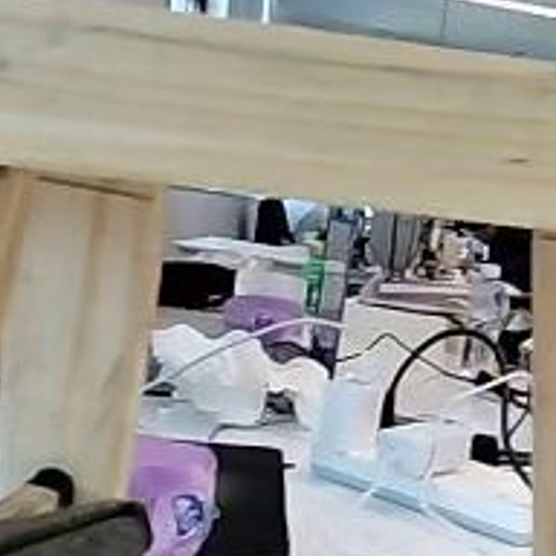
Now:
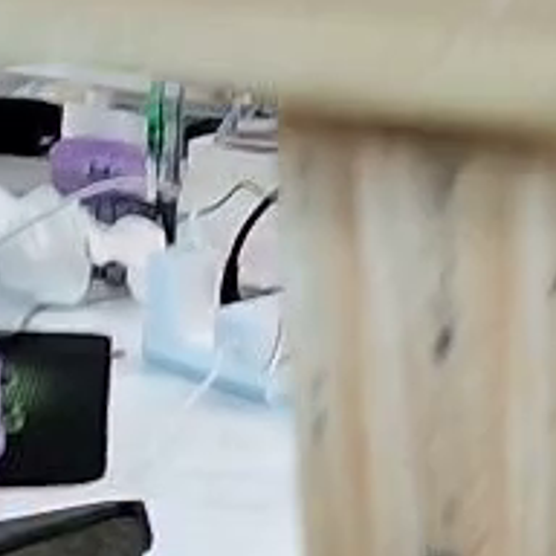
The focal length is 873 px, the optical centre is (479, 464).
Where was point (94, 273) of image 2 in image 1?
[268, 401]
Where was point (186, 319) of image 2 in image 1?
[351, 439]
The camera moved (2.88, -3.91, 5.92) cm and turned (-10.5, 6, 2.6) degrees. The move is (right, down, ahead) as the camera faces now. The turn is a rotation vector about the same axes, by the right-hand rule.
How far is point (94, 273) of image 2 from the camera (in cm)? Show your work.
Match in image 1: (268, 401)
Lens distortion: small
Without the rotation = (268, 401) rotated by (10.5, -6, -2.6) degrees = (153, 244)
Disparity in x = 153 - 94 = 59 px
Pixels from centre = 153 - 479 = -326 px
Depth = (focal length · move right - pixels from centre · move ahead) / disparity = (873 · 2.88 - (-326) · 5.92) / 59 = (2514.24 - (-1929.92)) / 59 = 4444.16 / 59 = 75.3 cm
